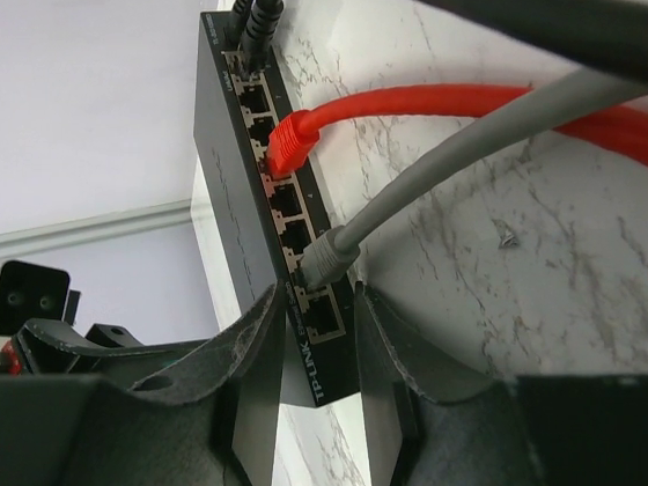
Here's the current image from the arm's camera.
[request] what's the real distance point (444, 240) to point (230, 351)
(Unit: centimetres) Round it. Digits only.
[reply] 5
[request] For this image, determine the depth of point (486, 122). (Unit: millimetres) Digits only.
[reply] 71
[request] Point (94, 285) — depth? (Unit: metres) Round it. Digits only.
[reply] 0.63
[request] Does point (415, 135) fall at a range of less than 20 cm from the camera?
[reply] yes
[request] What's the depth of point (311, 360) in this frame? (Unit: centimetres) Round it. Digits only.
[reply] 15
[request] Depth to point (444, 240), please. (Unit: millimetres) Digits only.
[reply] 106
